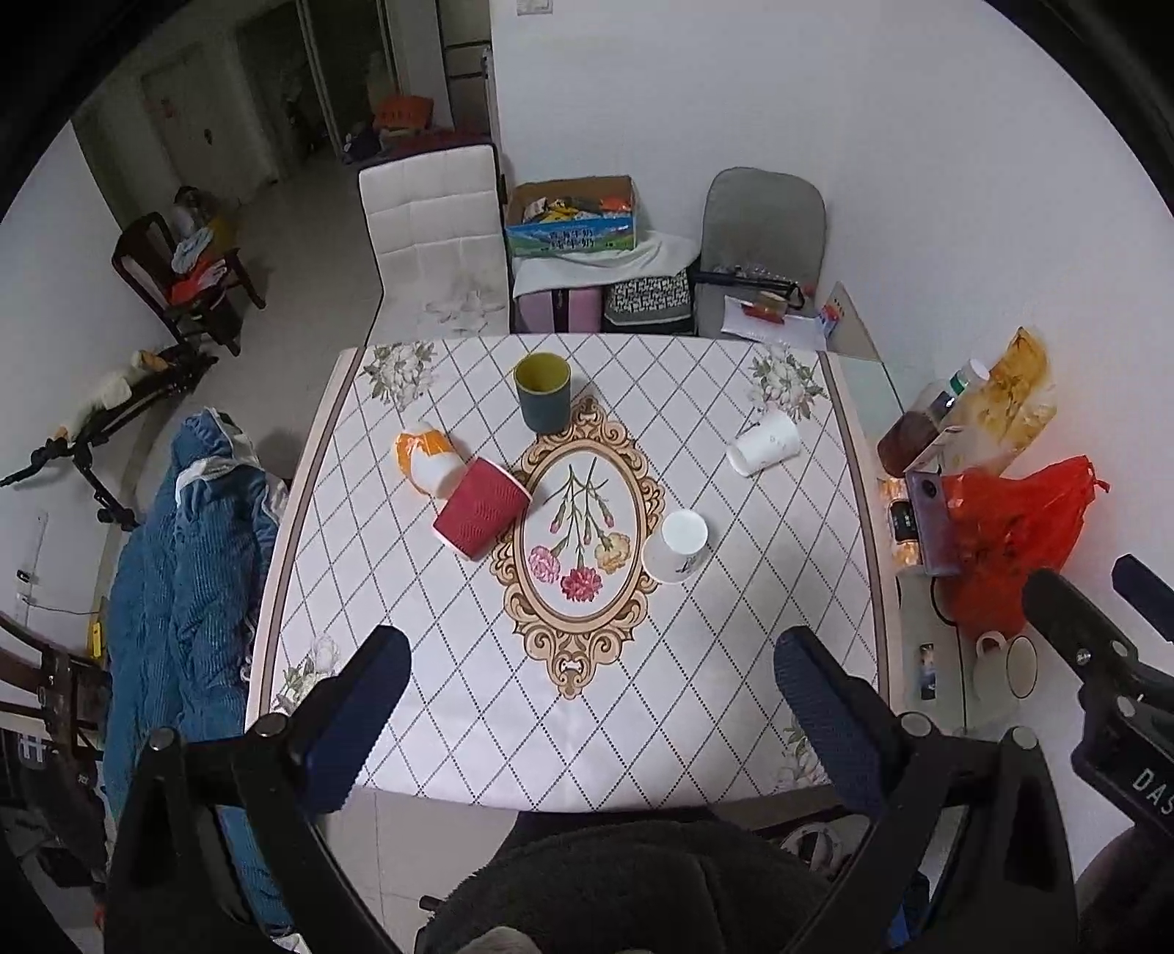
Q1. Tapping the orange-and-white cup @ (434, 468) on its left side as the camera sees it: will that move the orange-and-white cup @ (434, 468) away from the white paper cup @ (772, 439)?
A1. no

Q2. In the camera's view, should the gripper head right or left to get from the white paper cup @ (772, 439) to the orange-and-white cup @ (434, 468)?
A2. left

